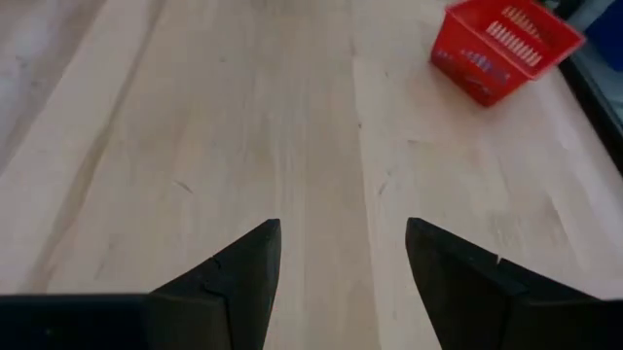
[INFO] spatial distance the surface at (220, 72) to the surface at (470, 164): 0.24 m.
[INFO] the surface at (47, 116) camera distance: 0.21 m.
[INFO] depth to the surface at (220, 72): 0.27 m.
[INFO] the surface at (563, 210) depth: 0.29 m.
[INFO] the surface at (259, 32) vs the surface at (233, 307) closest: The surface at (233, 307).
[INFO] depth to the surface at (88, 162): 0.20 m.
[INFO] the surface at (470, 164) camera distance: 0.29 m.
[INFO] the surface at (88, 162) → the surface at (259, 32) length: 0.20 m.
